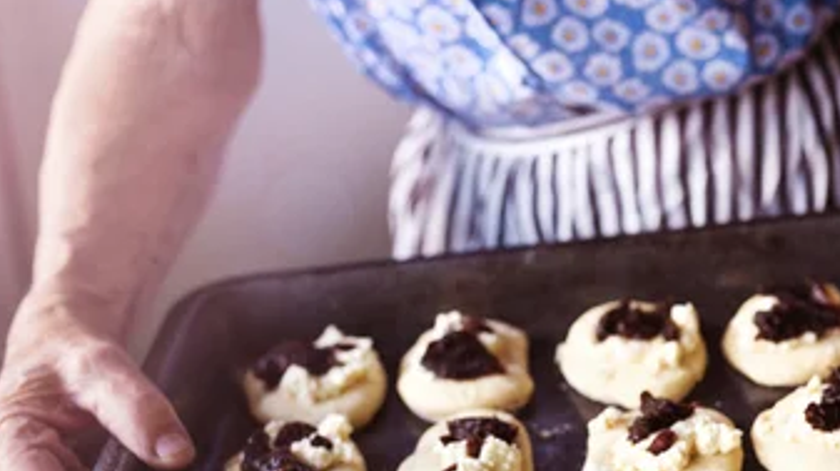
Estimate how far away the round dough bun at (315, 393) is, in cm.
58.2
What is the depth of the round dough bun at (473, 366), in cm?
58.5
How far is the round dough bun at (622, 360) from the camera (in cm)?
58.9
